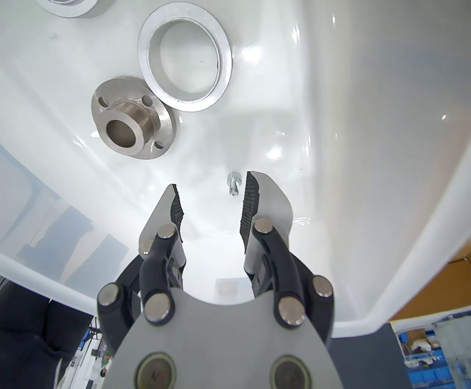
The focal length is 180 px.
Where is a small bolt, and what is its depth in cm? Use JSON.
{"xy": [233, 183], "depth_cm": 15.7}
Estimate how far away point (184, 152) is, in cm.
14.6
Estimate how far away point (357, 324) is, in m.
0.120
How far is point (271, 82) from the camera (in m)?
0.105
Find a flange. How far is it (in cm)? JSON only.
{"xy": [132, 117], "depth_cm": 10.3}
